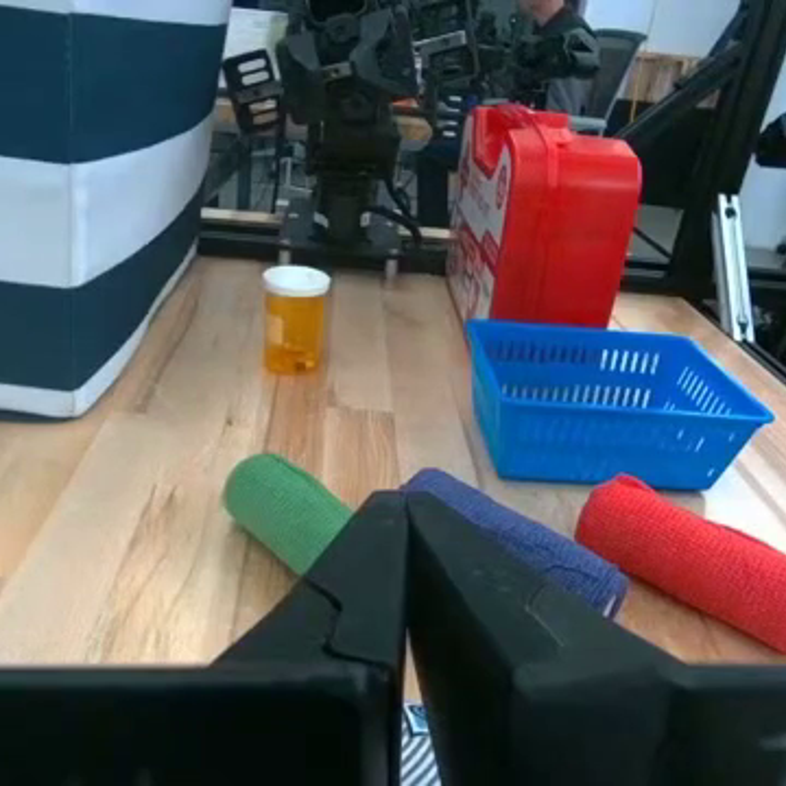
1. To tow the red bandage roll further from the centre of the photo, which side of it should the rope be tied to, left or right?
right
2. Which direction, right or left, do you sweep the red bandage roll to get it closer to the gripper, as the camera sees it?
left
